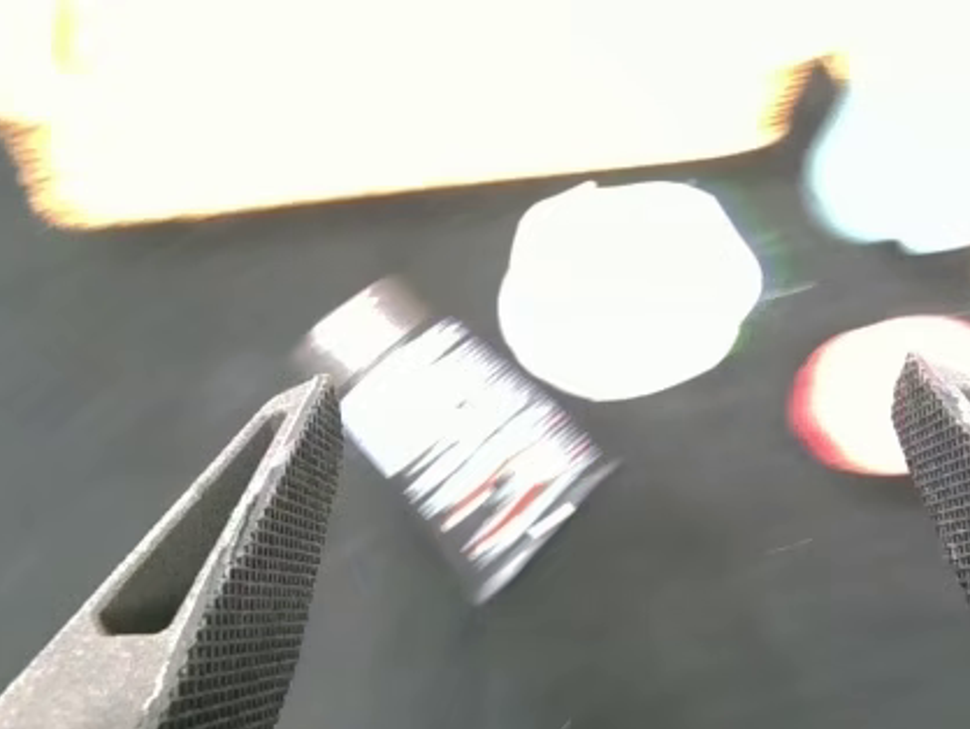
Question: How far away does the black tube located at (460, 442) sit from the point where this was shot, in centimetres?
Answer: 33.3 centimetres

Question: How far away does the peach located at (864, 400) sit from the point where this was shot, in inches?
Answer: 12.8 inches

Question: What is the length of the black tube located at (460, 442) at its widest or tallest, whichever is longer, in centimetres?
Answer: 14.7 centimetres

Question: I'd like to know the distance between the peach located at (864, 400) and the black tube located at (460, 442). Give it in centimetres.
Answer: 17.7 centimetres

